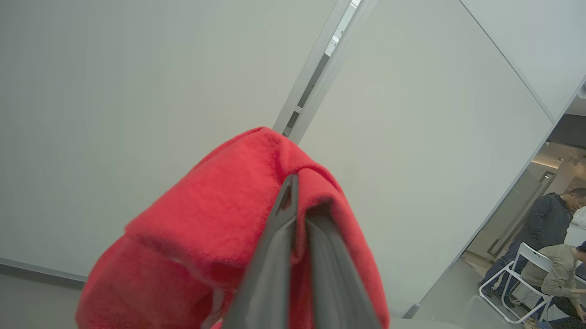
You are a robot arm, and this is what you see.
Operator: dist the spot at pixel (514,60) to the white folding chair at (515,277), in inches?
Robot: ~95.5 inches.
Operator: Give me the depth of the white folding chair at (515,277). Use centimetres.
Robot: ~205.0 centimetres.
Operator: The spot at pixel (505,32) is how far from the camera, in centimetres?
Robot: ~64.6 centimetres.
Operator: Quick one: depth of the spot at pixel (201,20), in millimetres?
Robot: ~474 millimetres.
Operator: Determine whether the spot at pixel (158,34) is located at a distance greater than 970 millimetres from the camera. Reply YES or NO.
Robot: NO.
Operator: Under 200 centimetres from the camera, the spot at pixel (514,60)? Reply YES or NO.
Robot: YES.
